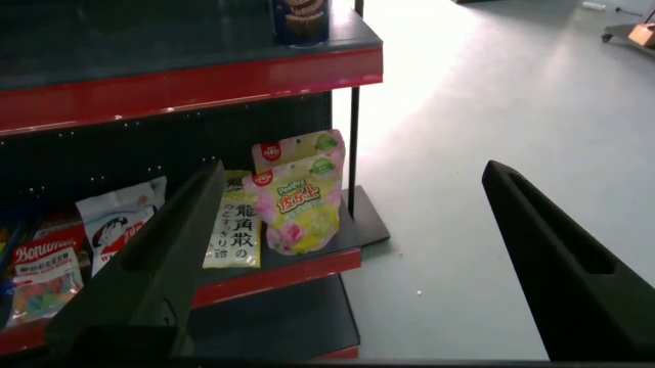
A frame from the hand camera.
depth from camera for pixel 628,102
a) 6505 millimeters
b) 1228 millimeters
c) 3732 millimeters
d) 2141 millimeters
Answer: d
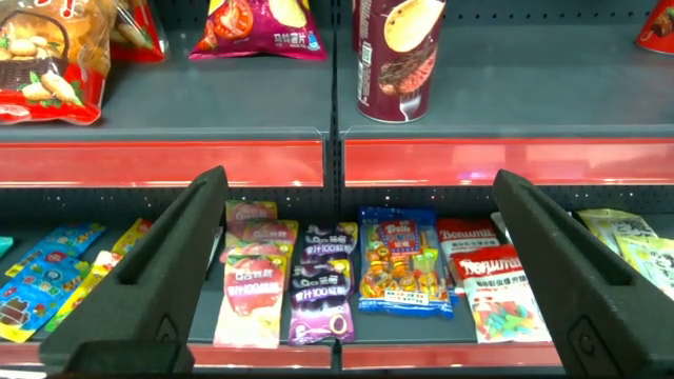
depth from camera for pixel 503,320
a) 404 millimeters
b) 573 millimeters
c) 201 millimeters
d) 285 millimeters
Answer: b
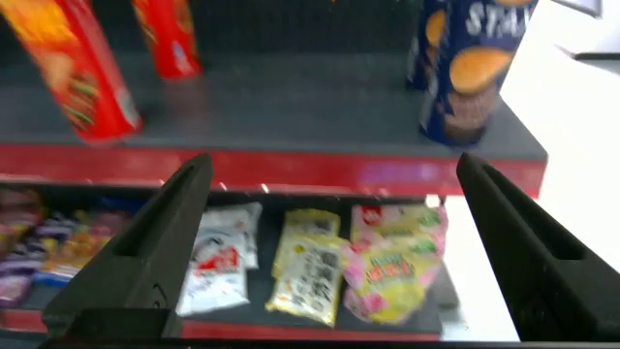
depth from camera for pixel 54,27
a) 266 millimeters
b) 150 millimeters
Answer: a
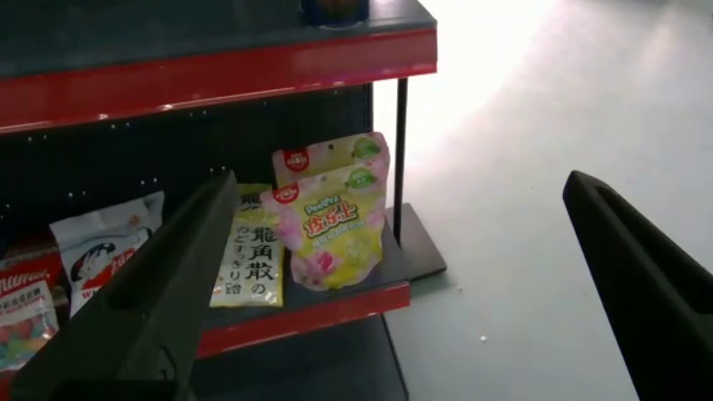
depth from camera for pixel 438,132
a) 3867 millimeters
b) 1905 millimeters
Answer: b
